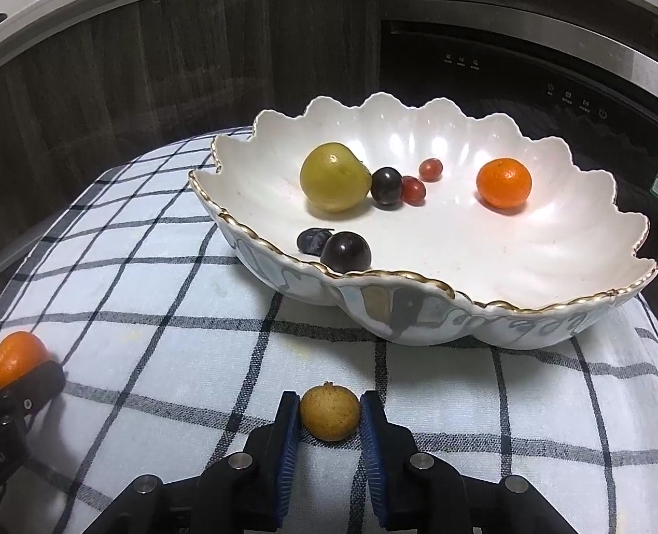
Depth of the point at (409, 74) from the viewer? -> 52.7 cm
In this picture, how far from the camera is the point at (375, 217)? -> 22.3 cm
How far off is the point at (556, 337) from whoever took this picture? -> 9.4 cm
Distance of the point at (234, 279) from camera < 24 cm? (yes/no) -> yes
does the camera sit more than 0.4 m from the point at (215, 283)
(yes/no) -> no
